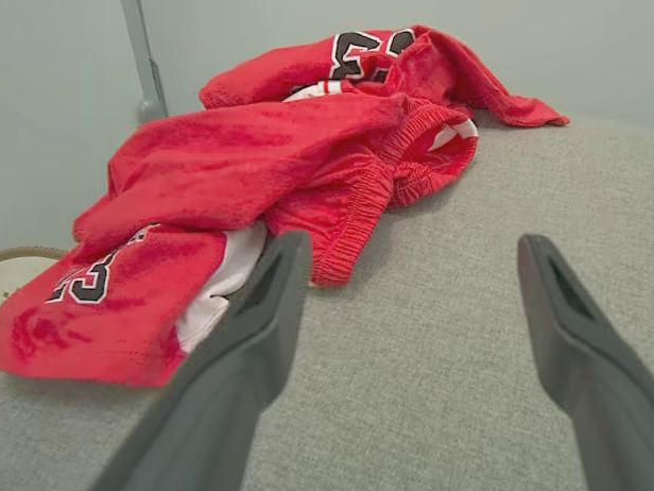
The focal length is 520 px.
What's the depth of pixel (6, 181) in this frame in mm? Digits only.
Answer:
682
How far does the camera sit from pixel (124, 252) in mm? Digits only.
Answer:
258
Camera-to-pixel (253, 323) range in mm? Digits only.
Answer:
82
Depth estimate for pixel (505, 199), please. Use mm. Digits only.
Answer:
333
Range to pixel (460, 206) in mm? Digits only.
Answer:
329
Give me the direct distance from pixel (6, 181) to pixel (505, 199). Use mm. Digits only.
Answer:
620
